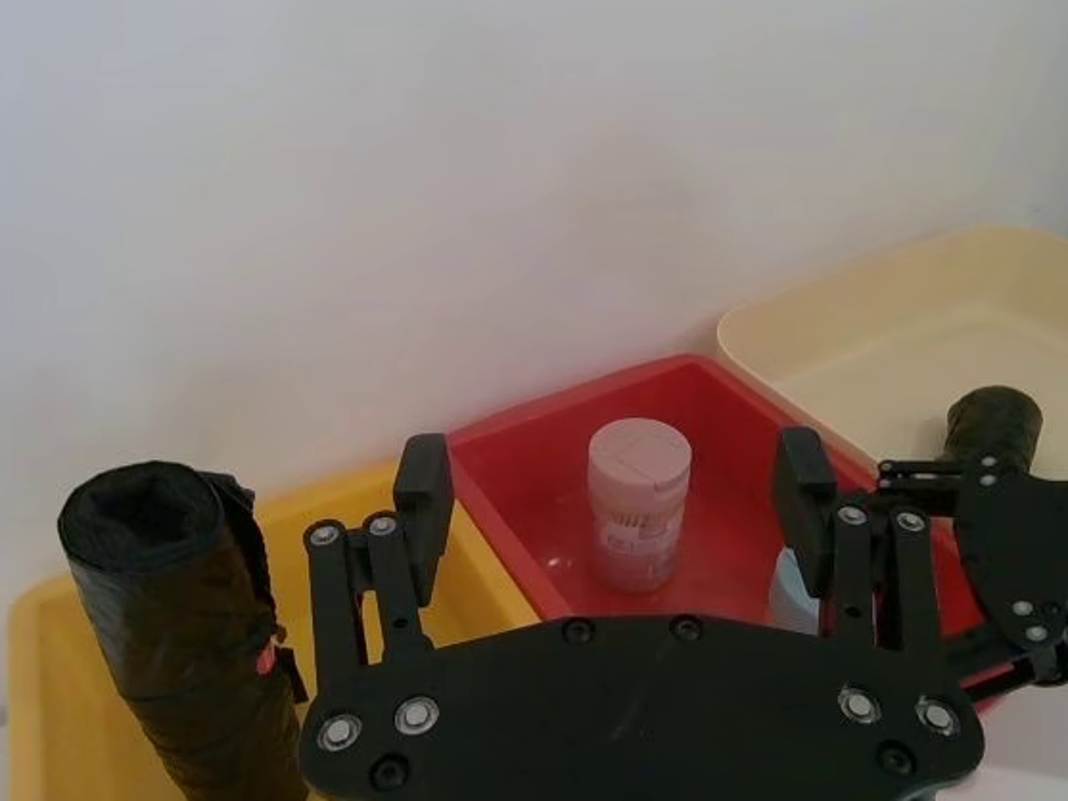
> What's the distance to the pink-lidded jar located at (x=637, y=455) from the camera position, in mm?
Roughly 362 mm.
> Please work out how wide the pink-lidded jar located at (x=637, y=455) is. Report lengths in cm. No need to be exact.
4 cm wide.
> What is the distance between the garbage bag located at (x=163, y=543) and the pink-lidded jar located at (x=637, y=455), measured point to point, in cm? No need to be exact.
21 cm or so.
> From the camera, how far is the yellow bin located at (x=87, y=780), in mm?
Roughly 274 mm.
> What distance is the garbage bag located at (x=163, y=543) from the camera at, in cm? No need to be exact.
Roughly 21 cm.
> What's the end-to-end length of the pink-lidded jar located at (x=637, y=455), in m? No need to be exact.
It's about 0.09 m long.
